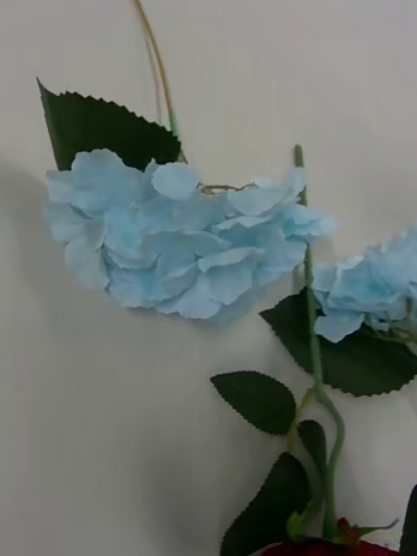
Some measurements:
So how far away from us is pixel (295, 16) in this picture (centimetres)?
43.7 cm
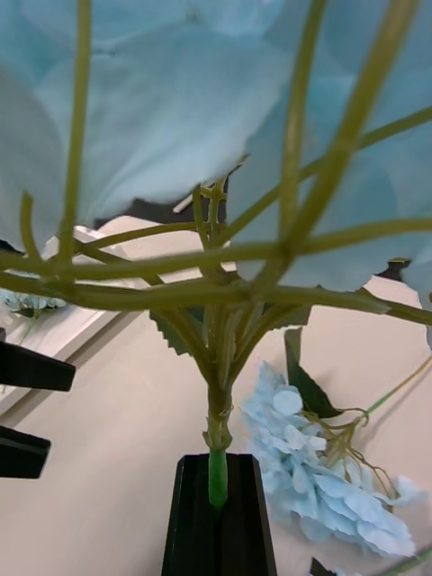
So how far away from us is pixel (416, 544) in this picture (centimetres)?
26.0 cm
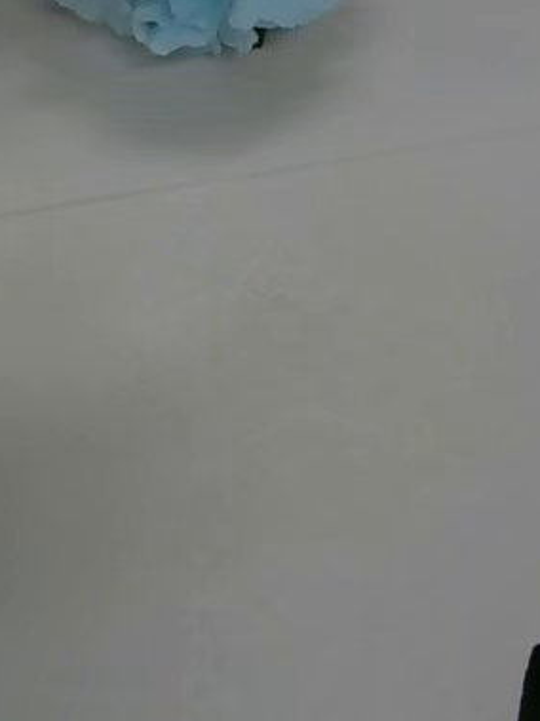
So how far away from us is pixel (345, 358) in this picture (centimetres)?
33.3 cm
